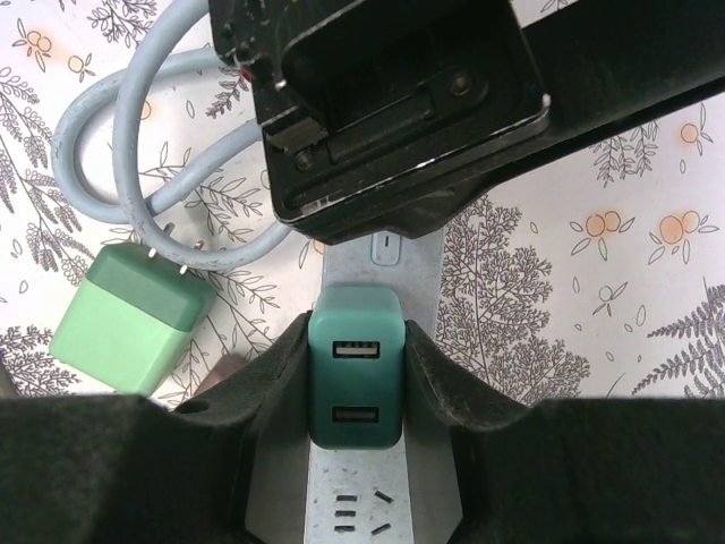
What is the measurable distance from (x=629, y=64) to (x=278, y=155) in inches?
2.39

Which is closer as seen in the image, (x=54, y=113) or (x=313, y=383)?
(x=313, y=383)

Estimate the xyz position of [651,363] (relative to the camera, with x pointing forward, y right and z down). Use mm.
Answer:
(208, 135, 44)

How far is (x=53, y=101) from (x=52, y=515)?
0.628 ft

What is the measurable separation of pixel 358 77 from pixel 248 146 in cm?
9.4

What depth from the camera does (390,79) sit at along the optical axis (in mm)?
77

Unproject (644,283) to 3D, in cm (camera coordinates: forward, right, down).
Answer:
(20.3, 12.8, 0.6)

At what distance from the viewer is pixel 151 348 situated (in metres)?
0.159

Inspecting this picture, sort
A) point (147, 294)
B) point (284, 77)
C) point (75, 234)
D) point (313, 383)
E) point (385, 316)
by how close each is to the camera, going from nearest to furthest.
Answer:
point (284, 77) → point (313, 383) → point (385, 316) → point (147, 294) → point (75, 234)

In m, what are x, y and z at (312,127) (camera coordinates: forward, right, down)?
(0.078, -0.009, -0.025)

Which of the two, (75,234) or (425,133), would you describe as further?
(75,234)

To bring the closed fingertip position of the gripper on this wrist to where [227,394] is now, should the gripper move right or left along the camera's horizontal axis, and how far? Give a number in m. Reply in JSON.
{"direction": "left", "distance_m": 0.022}

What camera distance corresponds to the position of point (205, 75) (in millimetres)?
175

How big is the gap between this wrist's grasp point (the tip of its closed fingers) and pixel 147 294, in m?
0.076

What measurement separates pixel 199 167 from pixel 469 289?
11.9cm

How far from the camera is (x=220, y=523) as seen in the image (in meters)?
0.029

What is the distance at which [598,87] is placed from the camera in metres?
0.069

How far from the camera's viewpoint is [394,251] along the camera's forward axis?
0.160m

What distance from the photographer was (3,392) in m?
0.181

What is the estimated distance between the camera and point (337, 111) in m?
0.081

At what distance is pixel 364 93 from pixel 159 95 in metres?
0.130

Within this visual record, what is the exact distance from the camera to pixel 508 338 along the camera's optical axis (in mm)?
199

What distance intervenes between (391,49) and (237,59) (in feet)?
0.086

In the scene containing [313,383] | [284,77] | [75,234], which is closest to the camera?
[284,77]

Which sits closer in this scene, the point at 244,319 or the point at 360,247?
the point at 360,247

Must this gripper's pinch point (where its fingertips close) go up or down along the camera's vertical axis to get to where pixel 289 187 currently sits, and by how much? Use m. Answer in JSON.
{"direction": "up", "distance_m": 0.035}

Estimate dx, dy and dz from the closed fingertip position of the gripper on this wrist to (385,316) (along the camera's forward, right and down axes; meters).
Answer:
(-0.031, 0.007, -0.007)
